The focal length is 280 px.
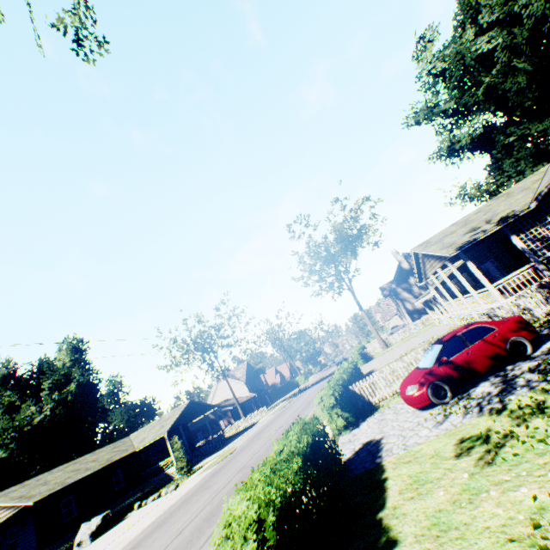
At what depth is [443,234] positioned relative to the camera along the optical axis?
19.2 meters

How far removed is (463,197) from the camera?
1940 inches

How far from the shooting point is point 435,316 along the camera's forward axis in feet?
107

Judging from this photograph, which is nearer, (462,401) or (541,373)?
(541,373)

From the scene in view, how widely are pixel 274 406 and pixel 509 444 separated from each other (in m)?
50.7

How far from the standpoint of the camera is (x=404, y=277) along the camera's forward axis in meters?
45.6

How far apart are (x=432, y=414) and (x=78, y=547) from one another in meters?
26.8

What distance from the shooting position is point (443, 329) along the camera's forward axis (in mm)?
25875

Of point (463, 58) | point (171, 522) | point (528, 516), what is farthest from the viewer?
point (463, 58)

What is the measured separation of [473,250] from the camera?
21.7m

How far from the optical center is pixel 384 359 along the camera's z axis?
2825 cm

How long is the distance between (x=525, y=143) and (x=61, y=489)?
6737 centimetres

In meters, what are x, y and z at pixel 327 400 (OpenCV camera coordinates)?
(2.30, 5.47, 11.95)

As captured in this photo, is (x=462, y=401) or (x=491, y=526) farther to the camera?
(x=462, y=401)

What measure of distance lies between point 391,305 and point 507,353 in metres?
51.6

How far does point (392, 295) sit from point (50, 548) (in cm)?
4777

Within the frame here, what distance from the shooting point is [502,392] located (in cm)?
762

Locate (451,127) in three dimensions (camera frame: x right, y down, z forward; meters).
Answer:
(30.70, -25.62, 47.81)

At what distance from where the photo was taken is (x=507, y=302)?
12.6 meters

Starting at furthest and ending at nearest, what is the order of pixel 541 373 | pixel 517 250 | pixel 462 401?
pixel 517 250 → pixel 462 401 → pixel 541 373

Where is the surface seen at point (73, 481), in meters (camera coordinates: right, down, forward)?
(-17.42, 17.86, 23.77)

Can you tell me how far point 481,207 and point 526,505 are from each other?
2077 centimetres
